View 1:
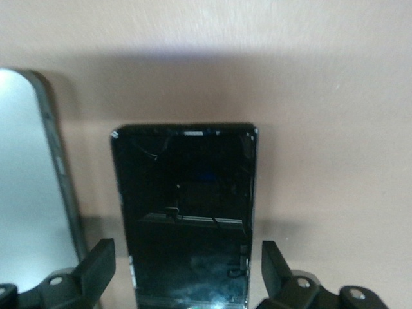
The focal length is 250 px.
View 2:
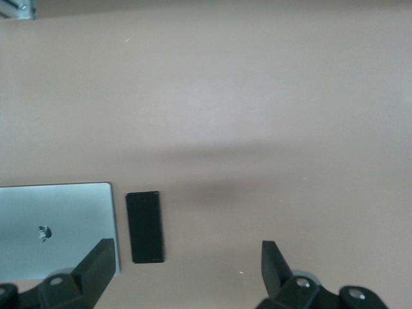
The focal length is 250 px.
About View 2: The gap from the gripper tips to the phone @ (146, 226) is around 16 in.
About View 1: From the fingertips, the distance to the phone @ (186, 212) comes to 2 in.
